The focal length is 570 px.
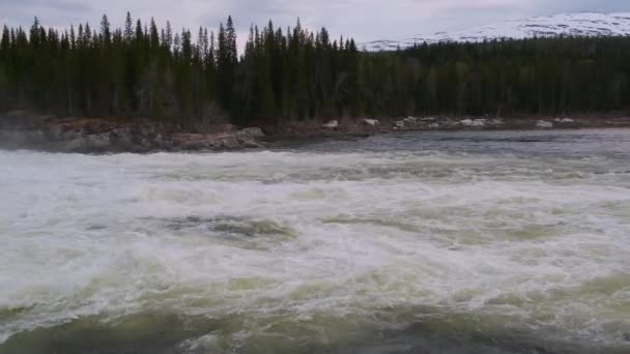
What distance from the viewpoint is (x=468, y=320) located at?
6.66 metres

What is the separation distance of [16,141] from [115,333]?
120 feet

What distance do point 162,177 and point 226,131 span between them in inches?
1092

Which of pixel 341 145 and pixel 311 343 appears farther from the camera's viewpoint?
pixel 341 145

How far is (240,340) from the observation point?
20.6ft

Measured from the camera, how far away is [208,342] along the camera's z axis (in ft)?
20.4

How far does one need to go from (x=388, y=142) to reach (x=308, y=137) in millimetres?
11949

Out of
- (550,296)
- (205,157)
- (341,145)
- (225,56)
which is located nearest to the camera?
(550,296)

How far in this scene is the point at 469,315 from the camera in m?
6.80

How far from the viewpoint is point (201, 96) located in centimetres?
5738

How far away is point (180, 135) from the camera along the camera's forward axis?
41.8 meters

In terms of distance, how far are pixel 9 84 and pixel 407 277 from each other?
54073 mm

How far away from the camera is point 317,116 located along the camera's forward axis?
64.0 metres

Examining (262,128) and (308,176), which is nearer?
(308,176)

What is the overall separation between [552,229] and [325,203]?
5133 mm

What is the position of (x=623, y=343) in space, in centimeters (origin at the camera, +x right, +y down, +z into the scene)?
(325, 175, 604)

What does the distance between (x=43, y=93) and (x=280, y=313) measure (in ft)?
176

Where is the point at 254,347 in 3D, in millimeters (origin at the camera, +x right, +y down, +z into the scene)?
(-648, 1821, 6113)

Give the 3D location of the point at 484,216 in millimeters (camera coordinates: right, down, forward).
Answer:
(3532, 832, 11930)

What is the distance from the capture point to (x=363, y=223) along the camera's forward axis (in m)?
11.5

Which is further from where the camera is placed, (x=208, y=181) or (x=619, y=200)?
(x=208, y=181)

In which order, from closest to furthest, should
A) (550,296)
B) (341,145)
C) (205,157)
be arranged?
(550,296), (205,157), (341,145)

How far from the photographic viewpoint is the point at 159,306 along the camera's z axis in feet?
23.6
